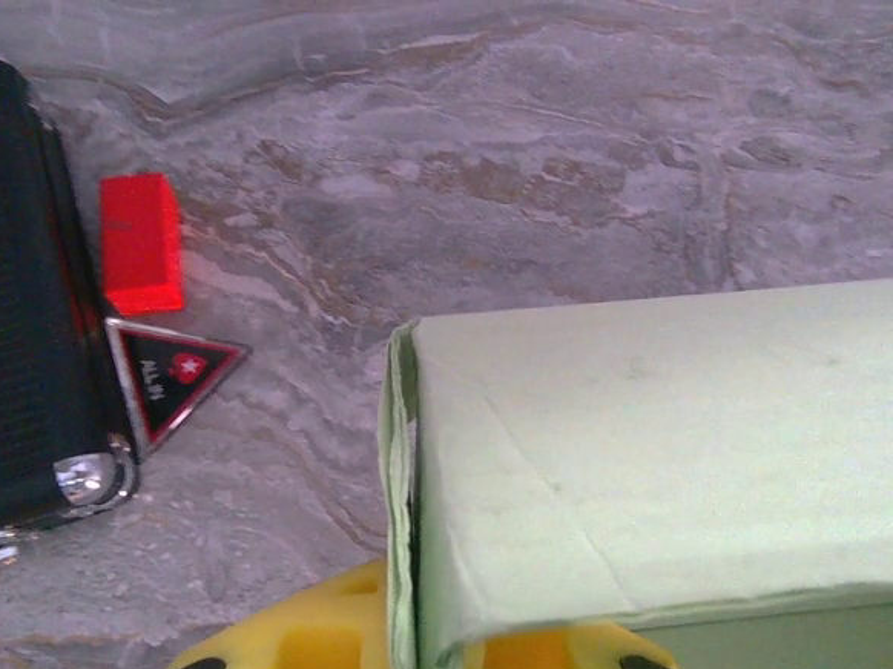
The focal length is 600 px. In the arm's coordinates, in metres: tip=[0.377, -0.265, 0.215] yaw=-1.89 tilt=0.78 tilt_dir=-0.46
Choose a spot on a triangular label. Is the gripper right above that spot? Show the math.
Triangular label: pixel (172, 369)
Going straight down, the gripper lands at: (363, 579)
Error right in the image ≈ -0.092 m
Error up in the image ≈ 0.095 m
Image right, in the arm's axes = (cos(yaw), sin(yaw)) = (cos(-1.89), sin(-1.89)) = (-0.314, -0.949)
Image up, in the arm's axes = (-sin(yaw), cos(yaw)) = (0.949, -0.314)
Move = error right · image right + error up · image up = -0.092 · (-0.314, -0.949) + 0.095 · (0.949, -0.314) = (0.119, 0.057) m
Target = tip + move = (0.377, -0.265) + (0.119, 0.057) = (0.496, -0.208) m
Distance to move = √(0.119² + 0.057²) = 0.132 m
Lined up (within 0.02 m)? 0.132 ≥ 0.02, so no
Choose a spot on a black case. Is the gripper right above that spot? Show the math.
Black case: pixel (22, 436)
Going straight down, the gripper lands at: (363, 579)
Error right in the image ≈ -0.125 m
Error up in the image ≈ 0.049 m
Image right, in the arm's axes = (cos(yaw), sin(yaw)) = (cos(-1.89), sin(-1.89)) = (-0.314, -0.949)
Image up, in the arm's axes = (-sin(yaw), cos(yaw)) = (0.949, -0.314)
Move = error right · image right + error up · image up = -0.125 · (-0.314, -0.949) + 0.049 · (0.949, -0.314) = (0.086, 0.103) m
Target = tip + move = (0.377, -0.265) + (0.086, 0.103) = (0.463, -0.162) m
Distance to move = √(0.086² + 0.103²) = 0.134 m
Lined up (within 0.02 m)? 0.134 ≥ 0.02, so no
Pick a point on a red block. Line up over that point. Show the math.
Red block: pixel (141, 218)
Going straight down, the gripper lands at: (363, 579)
Error right in the image ≈ -0.107 m
Error up in the image ≈ 0.159 m
Image right, in the arm's axes = (cos(yaw), sin(yaw)) = (cos(-1.89), sin(-1.89)) = (-0.314, -0.949)
Image up, in the arm's axes = (-sin(yaw), cos(yaw)) = (0.949, -0.314)
Move = error right · image right + error up · image up = -0.107 · (-0.314, -0.949) + 0.159 · (0.949, -0.314) = (0.184, 0.052) m
Target = tip + move = (0.377, -0.265) + (0.184, 0.052) = (0.561, -0.213) m
Distance to move = √(0.184² + 0.052²) = 0.191 m
Lined up to begin with (within 0.02 m)? 0.191 ≥ 0.02, so no
